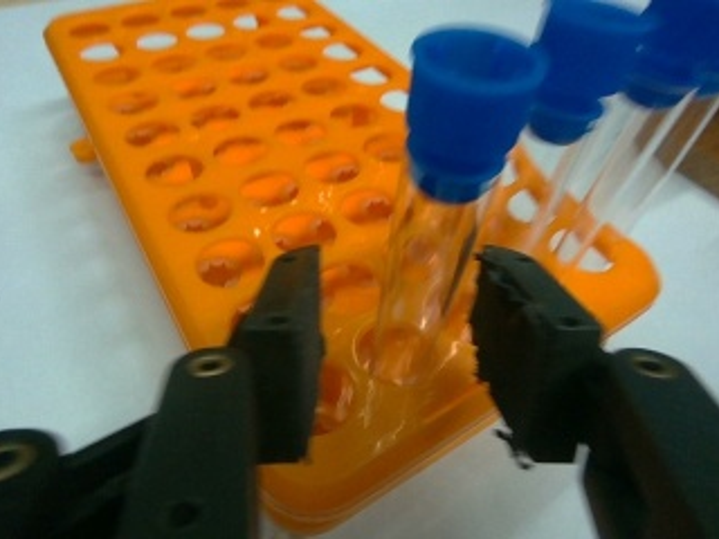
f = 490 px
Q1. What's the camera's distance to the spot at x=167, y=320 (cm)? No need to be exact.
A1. From where the picture was taken, the spot at x=167, y=320 is about 18 cm away.

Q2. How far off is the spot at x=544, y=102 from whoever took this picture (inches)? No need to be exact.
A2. The spot at x=544, y=102 appears at a camera distance of 3 in.

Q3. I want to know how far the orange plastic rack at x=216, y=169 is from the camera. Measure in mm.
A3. The range from the camera to the orange plastic rack at x=216, y=169 is 157 mm.

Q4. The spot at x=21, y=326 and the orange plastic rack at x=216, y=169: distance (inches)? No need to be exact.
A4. Measured point to point, the spot at x=21, y=326 and the orange plastic rack at x=216, y=169 are 4 in apart.

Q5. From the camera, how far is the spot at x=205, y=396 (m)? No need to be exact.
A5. From the lens, the spot at x=205, y=396 is about 0.06 m away.

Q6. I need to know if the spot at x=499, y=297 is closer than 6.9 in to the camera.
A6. Yes

